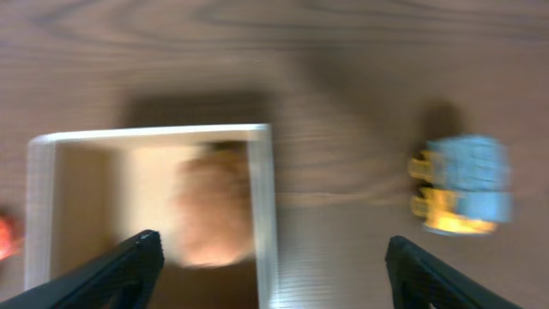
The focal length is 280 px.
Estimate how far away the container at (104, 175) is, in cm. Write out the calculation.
Real span ≈ 29.2 cm
Edge pixels: (27, 216), (274, 216)
Span in the image = 274 − 27 = 247 px
Depth = focal length × real span ÷ span in the image = 280 × 29.2 ÷ 247 = 33.1 cm
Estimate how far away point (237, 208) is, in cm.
24.7
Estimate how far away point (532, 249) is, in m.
0.319
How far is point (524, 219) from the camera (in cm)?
32.2
